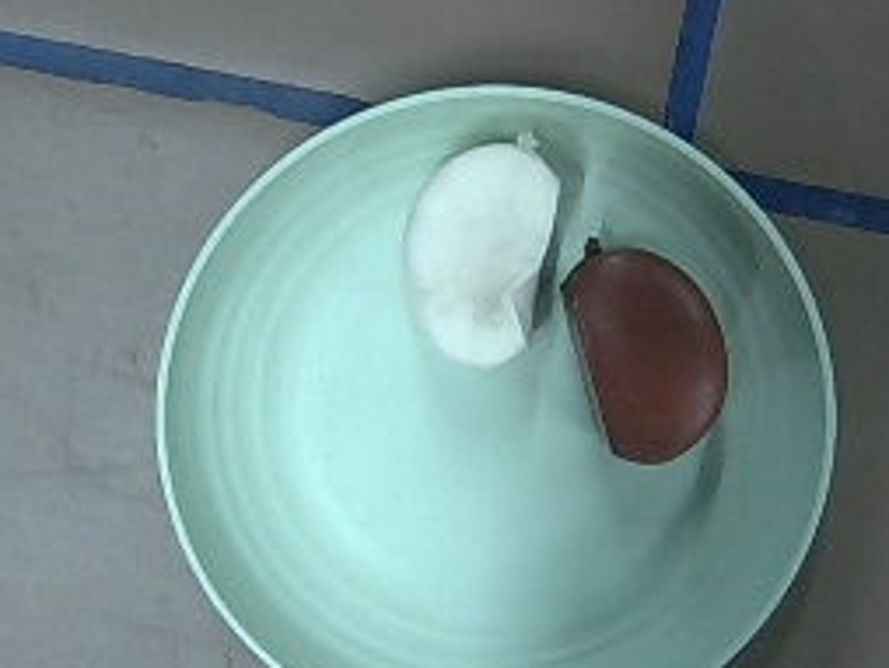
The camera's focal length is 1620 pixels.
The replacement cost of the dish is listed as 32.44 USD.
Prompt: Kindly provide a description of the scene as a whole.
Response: A round, pale green bowl rests on a greyish surface marked with strips of blue tape. Inside it are two separate rounded objects, each with one flattened side: one is white and the other is reddish brown.

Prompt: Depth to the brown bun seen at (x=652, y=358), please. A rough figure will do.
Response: 46 centimetres

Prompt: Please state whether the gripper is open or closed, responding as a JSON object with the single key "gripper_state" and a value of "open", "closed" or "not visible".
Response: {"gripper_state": "not visible"}

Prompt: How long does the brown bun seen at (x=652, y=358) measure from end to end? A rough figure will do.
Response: 6 centimetres

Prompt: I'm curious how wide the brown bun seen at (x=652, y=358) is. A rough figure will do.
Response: 4 centimetres

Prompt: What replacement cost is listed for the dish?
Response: The listed replacement cost is 32.44 USD.

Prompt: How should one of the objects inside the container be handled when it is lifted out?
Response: Grasp gently by opposite sides.

